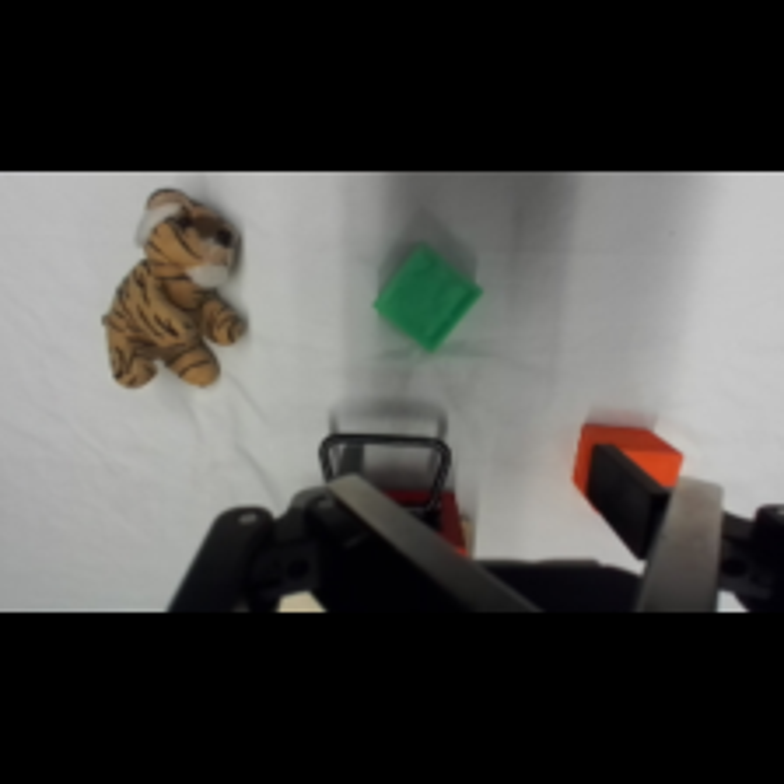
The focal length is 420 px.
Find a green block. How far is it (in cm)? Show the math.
Position in the image: (425, 295)
Edges: (399, 331), (451, 266)
Size in the image = √((451 − 399)² + (331 − 266)²) = 83 px
Real size ≈ 6.0 cm
Distance = focal length × real size ÷ size in the image = 420 × 6.0 ÷ 83 = 30.4 cm
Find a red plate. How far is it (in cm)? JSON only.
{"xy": [442, 519], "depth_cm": 33.8}
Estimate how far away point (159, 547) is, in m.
0.42
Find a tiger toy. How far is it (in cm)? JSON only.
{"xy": [173, 292], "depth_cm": 30.5}
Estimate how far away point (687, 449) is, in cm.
37.3
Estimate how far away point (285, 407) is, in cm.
37.4
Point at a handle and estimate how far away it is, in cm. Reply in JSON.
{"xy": [386, 460], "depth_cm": 38.5}
